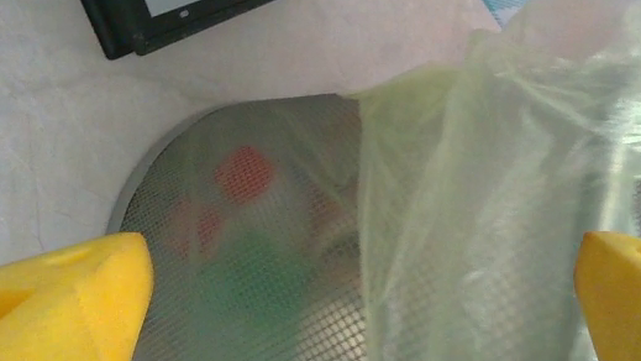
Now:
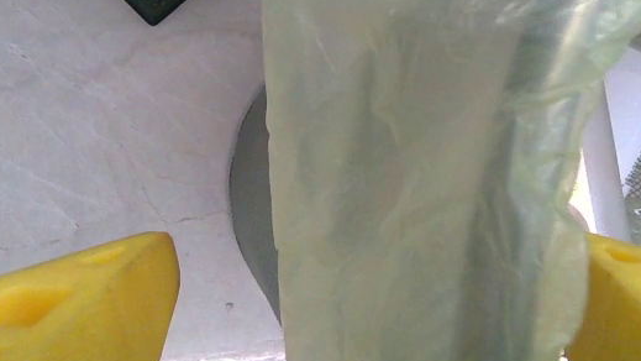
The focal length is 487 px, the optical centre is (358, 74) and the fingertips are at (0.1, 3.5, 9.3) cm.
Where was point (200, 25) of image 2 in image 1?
[150, 73]
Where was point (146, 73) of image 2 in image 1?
[85, 102]
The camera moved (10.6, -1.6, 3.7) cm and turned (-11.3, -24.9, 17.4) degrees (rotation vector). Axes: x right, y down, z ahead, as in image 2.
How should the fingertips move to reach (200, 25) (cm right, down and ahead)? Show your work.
Match in image 1: (150, 73)
Lens distortion: small
Without the rotation = (150, 73) rotated by (11.3, 24.9, -17.4) degrees = (364, 7)
Disparity in x = 364 - 200 = 164 px
Pixels from centre = 364 - 358 = 6 px
Depth = (focal length * move right - pixels from centre * move ahead) / disparity = (487 * 10.6 - 6 * 3.7) / 164 = (5162.2 - 22.2) / 164 = 5140 / 164 = 31.3 cm
Right of the camera = (x - centre x) * depth / focal length = (200 - 358) * 31.3 / 487 = -10.2 cm
Down from the camera = (y - centre y) * depth / focal length = (25 - 74) * 31.3 / 487 = -3.1 cm
From the fingertips = (right, down, depth) - fingertips = (-10.2, -3.1, 31.3) - (0.1, 3.5, 9.3) = (-10.3, -6.6, 22.0) cm
Between the fingers? no
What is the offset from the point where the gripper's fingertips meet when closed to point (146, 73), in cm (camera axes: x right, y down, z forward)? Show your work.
Match in image 1: (85, 102)
Lens distortion: small
Without the rotation = (85, 102) rotated by (11.3, 24.9, -17.4) degrees = (323, 49)
Disparity in x = 323 - 146 = 177 px
Pixels from centre = 323 - 358 = -35 px
Depth = (focal length * move right - pixels from centre * move ahead) / disparity = (487 * 10.6 - (-35) * 3.7) / 177 = (5162.2 - (-129.5)) / 177 = 5291.7 / 177 = 29.9 cm
Right of the camera = (x - centre x) * depth / focal length = (146 - 358) * 29.9 / 487 = -13.0 cm
Down from the camera = (y - centre y) * depth / focal length = (73 - 74) * 29.9 / 487 = -0.1 cm
From the fingertips = (right, down, depth) - fingertips = (-13.0, -0.1, 29.9) - (0.1, 3.5, 9.3) = (-13.1, -3.6, 20.6) cm
Between the fingers? no
